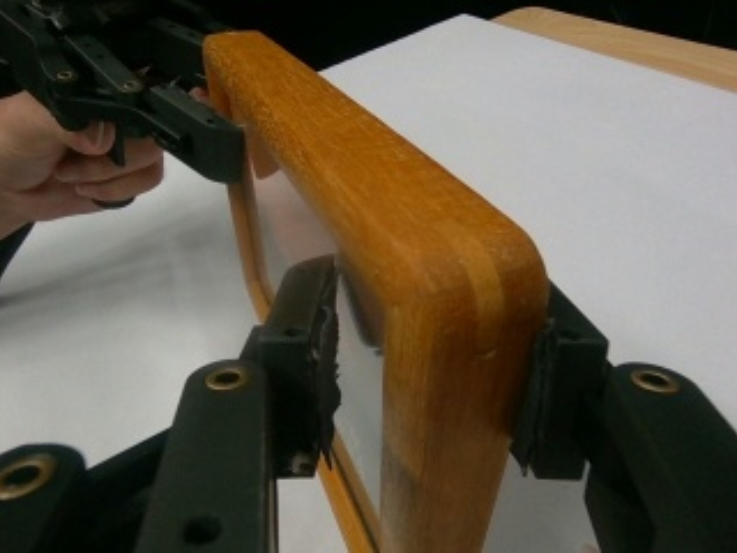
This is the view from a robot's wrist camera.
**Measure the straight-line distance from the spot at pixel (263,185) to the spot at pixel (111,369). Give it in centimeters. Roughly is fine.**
About 16 cm

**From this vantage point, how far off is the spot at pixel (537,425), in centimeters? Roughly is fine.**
About 8 cm

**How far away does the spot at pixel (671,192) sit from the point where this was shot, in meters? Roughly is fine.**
About 0.27 m

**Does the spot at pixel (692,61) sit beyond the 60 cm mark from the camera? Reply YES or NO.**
NO

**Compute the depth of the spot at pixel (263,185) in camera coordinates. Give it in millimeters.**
About 165 mm

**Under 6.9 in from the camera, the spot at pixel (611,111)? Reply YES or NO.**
NO

